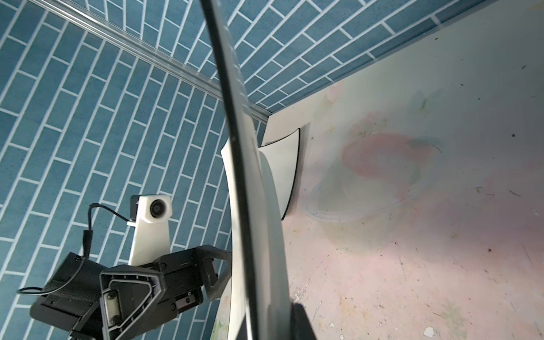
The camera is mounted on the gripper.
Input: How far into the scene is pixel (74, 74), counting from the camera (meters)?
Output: 0.63 meters
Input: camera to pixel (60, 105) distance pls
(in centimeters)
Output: 61 centimeters
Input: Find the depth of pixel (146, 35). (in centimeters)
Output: 67 centimeters
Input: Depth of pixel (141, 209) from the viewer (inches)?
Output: 11 inches
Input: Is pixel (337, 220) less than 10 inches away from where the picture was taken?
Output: Nope
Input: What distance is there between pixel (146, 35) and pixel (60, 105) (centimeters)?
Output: 27 centimeters
